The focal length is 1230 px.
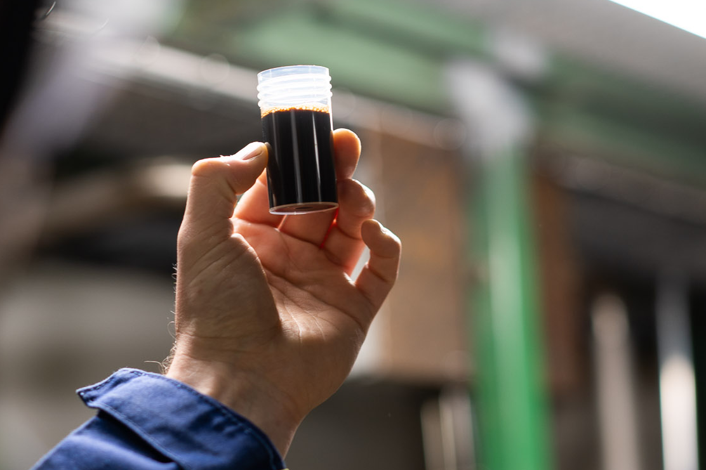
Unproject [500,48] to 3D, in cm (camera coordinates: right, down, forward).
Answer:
(32, -40, 263)

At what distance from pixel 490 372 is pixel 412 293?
1.08ft

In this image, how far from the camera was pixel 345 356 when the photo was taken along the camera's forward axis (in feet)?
2.76

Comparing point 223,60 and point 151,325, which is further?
point 151,325

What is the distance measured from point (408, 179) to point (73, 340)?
953 millimetres

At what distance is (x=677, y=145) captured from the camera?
3040mm

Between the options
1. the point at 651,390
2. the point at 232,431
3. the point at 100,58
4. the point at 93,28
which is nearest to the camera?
the point at 232,431

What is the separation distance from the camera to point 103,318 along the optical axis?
290cm

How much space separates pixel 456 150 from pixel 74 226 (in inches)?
34.5

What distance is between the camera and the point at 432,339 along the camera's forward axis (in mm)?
2532

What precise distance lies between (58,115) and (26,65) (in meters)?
2.10

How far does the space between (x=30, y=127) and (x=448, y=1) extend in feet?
3.85

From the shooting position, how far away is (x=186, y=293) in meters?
0.79

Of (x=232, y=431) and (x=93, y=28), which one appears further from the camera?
(x=93, y=28)

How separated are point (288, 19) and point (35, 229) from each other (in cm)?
81

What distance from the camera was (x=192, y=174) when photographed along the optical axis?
2.60 ft

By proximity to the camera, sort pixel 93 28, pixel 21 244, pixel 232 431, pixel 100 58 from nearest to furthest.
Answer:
pixel 232 431
pixel 93 28
pixel 100 58
pixel 21 244

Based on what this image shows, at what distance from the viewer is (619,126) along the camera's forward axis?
9.67ft

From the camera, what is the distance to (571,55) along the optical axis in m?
2.71

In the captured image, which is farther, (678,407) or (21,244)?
(678,407)

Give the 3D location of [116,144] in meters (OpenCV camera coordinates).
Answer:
(-0.53, -0.21, 2.78)

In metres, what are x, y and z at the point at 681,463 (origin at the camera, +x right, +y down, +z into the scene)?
(1.03, 0.72, 3.87)

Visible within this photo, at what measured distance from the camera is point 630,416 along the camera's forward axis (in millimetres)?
3767
